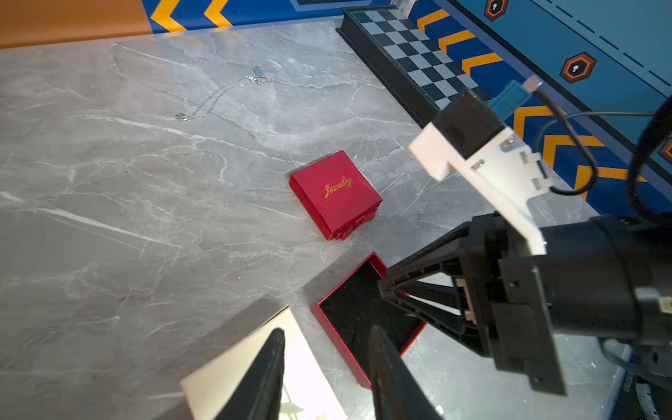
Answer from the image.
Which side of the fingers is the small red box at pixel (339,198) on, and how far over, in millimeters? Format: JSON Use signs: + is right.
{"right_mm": 13}

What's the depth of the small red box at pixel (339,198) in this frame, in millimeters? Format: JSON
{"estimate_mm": 284}

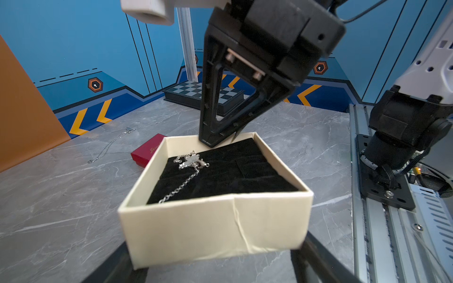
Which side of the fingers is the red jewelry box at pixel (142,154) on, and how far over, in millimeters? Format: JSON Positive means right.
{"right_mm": -175}

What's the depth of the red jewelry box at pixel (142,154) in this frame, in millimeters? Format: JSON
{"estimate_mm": 351}

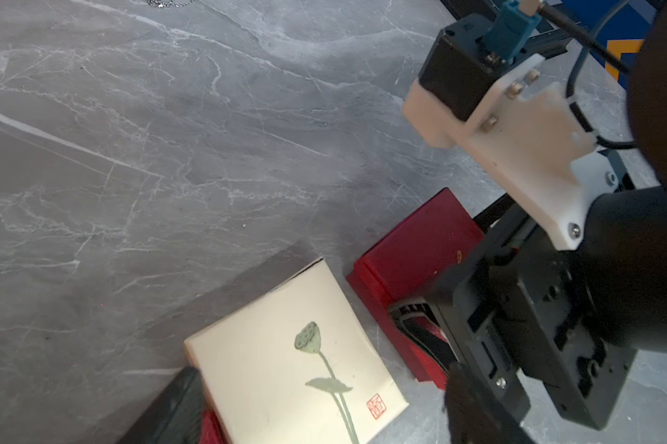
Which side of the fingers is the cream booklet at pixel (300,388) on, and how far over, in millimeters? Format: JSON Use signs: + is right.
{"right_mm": -14}

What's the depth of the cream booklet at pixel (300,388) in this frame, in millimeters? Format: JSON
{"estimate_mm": 186}

